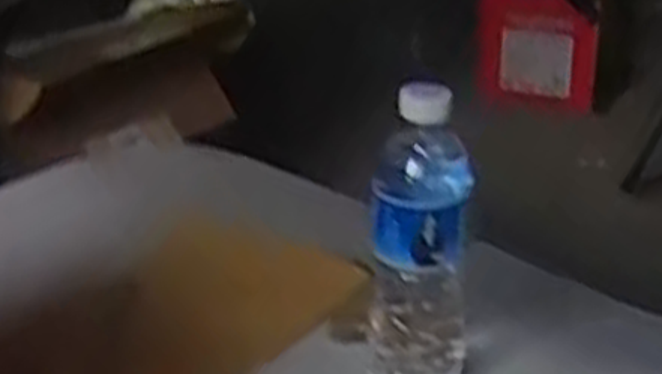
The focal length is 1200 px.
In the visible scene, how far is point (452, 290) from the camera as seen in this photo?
769 millimetres

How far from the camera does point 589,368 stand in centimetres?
92.5

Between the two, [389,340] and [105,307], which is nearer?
[389,340]

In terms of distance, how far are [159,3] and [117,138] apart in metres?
0.183

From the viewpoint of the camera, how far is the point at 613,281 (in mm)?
2433

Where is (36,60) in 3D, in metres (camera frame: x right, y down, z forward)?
(-0.356, -0.152, 1.493)

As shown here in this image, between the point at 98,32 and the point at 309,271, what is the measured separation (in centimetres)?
69.4

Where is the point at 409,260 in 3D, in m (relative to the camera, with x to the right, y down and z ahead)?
(0.049, 0.046, 0.744)

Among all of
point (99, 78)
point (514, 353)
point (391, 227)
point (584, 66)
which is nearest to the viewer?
point (391, 227)

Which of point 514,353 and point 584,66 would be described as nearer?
point 514,353

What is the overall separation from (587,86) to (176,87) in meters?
1.003

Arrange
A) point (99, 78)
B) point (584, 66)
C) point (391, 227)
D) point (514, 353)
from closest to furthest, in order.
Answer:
point (391, 227)
point (514, 353)
point (99, 78)
point (584, 66)

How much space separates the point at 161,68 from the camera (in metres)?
1.583

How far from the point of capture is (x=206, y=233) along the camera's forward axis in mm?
1078

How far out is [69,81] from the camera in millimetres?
1531

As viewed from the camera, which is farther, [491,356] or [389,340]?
[491,356]

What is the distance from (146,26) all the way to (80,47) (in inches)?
3.54

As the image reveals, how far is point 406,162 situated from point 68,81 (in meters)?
0.900

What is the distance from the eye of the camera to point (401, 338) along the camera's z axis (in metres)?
0.776

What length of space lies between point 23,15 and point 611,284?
1413mm

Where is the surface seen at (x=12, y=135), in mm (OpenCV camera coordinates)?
(-382, -61, 1481)

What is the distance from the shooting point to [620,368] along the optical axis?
36.39 inches

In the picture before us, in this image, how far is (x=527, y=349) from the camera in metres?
0.940
